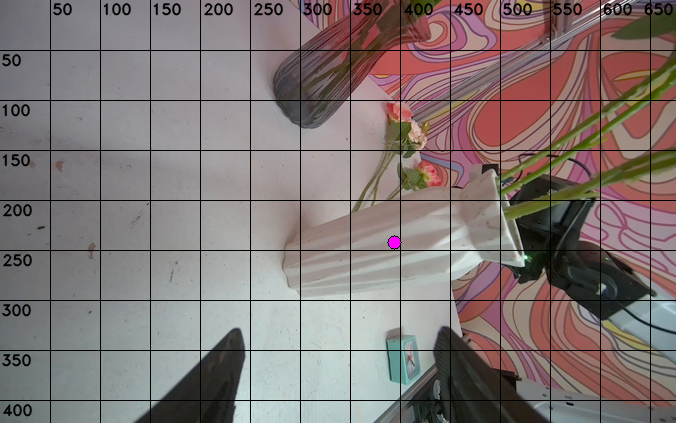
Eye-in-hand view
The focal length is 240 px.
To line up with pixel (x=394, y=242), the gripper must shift right.
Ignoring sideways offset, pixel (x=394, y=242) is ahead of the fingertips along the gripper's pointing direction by 107 millimetres.
